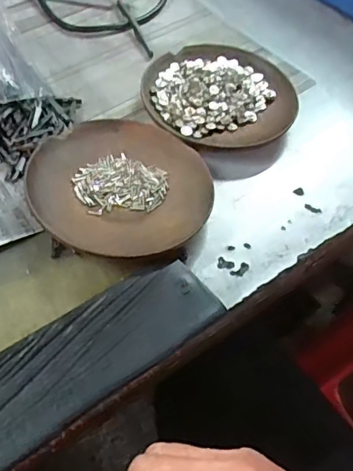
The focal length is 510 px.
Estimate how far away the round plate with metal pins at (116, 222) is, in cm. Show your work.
Opposite edges: (25, 189), (214, 189)
Actual span: about 12.2 cm
Span in pixels = 214 - 25 = 189 px
Depth = focal length * actual span / span in pixels = 510 * 12.2 / 189 = 32.9 cm
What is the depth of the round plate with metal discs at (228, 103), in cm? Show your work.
Opposite edges: (140, 96), (298, 97)
Actual span: about 12.1 cm
Span in pixels = sqrt((298 - 140)^2 + (97 - 96)^2) = 158 px
Depth = focal length * actual span / span in pixels = 510 * 12.1 / 158 = 39.1 cm
